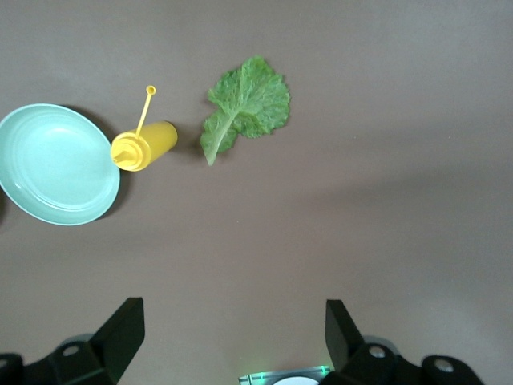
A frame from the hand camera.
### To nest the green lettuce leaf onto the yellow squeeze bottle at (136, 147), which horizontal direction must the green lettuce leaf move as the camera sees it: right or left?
left

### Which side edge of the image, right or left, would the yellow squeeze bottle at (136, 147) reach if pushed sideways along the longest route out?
right

